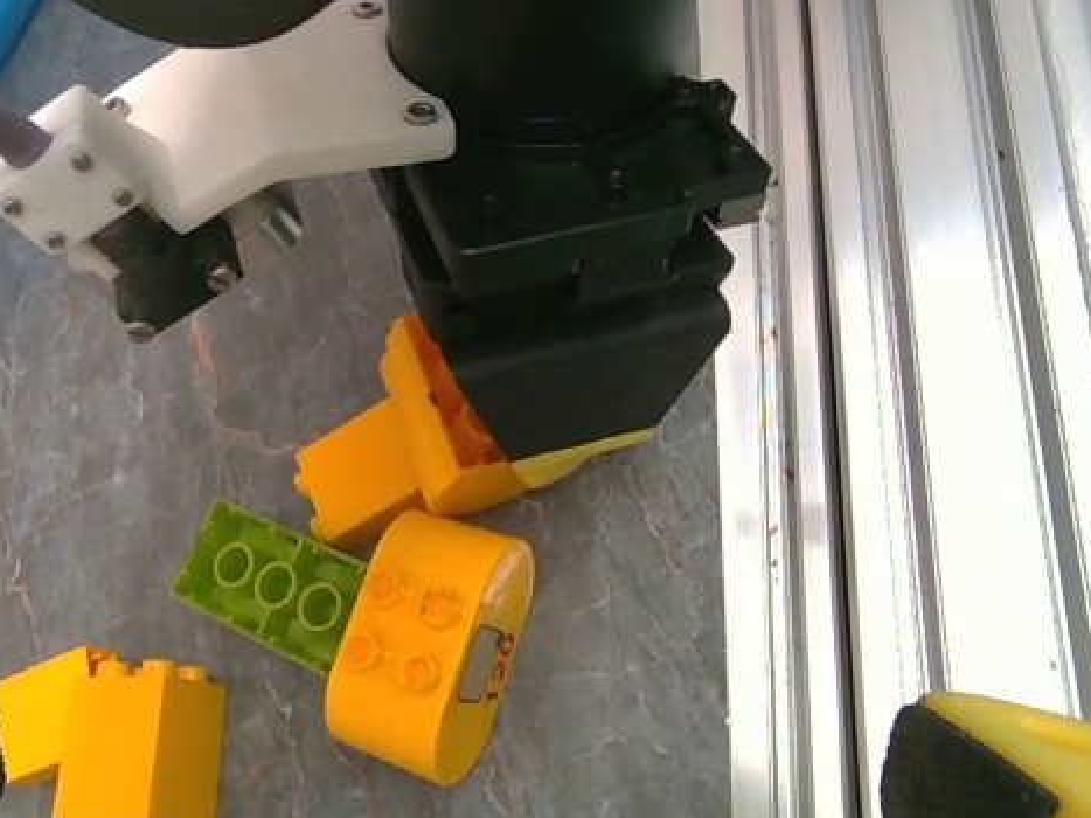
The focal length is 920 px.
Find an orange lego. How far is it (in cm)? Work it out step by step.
Position in the image: (143, 746)
Endpoints: (65, 738), (221, 752)
Size in pixels = √((221 − 65)² + (752 − 738)²) = 157 px
Actual size ≈ 4.3 cm
Distance from the camera = focal length × actual size / size in pixels = 920 × 4.3 / 157 = 25.2 cm
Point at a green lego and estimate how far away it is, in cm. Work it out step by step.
Position in the image: (258, 576)
Endpoints: (248, 635), (298, 534)
Size in pixels = √((298 − 248)² + (635 − 534)²) = 113 px
Actual size ≈ 3.2 cm
Distance from the camera = focal length × actual size / size in pixels = 920 × 3.2 / 113 = 26.1 cm
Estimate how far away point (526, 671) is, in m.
0.246
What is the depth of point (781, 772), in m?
0.215
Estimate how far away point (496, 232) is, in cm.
14.8
